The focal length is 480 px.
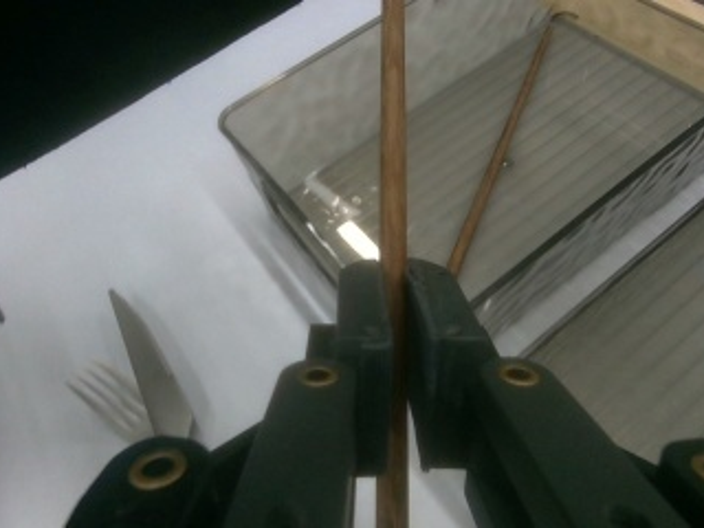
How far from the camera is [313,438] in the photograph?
55mm

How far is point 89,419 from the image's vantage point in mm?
251

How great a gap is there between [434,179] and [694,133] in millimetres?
132

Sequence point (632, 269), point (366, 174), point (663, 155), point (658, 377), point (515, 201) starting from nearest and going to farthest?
1. point (663, 155)
2. point (658, 377)
3. point (632, 269)
4. point (515, 201)
5. point (366, 174)

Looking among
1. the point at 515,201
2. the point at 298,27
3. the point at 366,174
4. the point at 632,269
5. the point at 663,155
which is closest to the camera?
the point at 663,155

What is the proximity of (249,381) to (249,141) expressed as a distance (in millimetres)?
126

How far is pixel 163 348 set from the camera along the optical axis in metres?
0.27

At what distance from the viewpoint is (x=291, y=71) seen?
0.800 feet

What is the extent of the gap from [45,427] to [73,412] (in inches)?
0.66

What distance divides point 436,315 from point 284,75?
0.20 meters

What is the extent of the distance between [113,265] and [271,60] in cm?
19.5

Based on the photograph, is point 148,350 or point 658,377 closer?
point 658,377

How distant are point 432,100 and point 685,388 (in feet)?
0.72

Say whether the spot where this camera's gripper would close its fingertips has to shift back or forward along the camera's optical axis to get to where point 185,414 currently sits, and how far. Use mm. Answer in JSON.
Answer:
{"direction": "forward", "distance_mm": 123}

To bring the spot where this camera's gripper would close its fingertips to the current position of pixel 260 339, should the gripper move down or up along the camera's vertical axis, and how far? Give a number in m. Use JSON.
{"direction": "down", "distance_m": 0.034}

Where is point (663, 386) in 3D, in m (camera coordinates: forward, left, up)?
(0.215, -0.141, -0.055)

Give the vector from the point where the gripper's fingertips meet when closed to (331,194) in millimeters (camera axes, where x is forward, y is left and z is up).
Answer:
(183, 21, 49)

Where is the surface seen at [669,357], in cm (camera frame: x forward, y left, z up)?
(22.1, -14.7, -4.3)

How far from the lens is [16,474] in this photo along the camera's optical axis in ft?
0.80

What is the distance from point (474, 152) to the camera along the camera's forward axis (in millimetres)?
294

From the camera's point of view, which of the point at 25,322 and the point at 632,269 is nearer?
the point at 632,269

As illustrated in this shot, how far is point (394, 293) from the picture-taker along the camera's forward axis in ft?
0.28

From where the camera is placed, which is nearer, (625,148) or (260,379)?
(260,379)

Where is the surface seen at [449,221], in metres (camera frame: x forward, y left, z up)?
(0.273, -0.056, 0.024)

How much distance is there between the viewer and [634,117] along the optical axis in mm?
289

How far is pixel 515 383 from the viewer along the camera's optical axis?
0.06 m

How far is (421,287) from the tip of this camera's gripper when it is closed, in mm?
30
